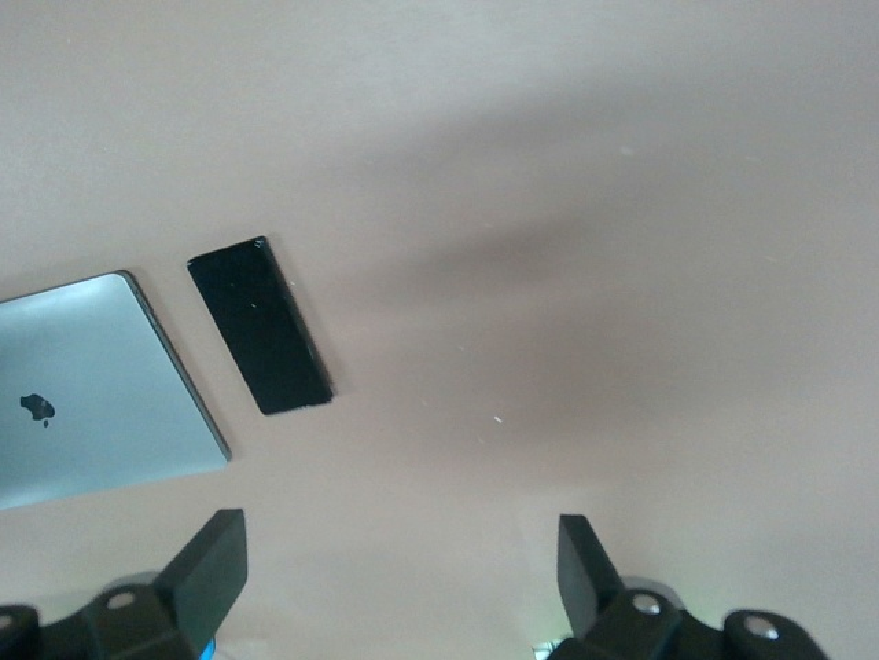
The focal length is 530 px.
Quick one: fingertip distance to the phone?
a) 103.8 cm b) 34.0 cm c) 59.4 cm d) 181.3 cm
Answer: b) 34.0 cm
